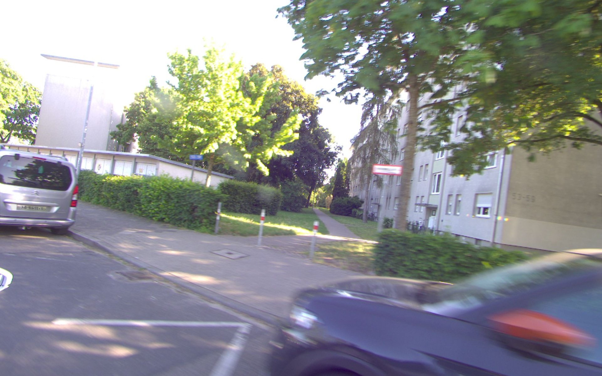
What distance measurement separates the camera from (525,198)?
15.3 m

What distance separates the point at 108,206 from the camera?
12.5m

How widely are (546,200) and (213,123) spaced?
16.1 meters

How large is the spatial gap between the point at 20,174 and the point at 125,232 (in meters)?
2.56

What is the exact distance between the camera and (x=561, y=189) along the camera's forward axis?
1528 cm

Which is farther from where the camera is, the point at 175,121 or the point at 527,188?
the point at 527,188

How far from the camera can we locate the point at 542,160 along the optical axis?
15.3 m

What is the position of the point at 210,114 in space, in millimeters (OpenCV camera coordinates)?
(-3576, -3074, 12098)

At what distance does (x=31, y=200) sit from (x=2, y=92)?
44098 mm

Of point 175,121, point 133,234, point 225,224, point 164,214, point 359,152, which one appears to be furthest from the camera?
point 359,152

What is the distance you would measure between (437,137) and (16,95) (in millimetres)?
47651

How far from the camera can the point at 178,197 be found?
9.83 metres

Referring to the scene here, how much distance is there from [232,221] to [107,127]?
141ft

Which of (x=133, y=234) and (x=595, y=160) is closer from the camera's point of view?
(x=133, y=234)

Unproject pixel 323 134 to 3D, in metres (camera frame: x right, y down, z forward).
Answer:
(2.44, -6.98, 36.37)

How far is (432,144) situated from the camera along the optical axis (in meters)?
8.68

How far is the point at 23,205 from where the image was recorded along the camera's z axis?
20.9 feet

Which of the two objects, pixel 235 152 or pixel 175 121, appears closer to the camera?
pixel 175 121

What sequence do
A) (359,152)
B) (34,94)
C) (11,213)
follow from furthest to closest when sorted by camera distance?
(34,94) > (359,152) > (11,213)

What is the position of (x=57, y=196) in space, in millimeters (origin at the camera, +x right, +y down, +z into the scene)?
(-5426, -6, 6864)

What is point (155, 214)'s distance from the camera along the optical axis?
10491mm

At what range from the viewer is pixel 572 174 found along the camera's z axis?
50.1ft

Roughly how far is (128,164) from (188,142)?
10032 millimetres
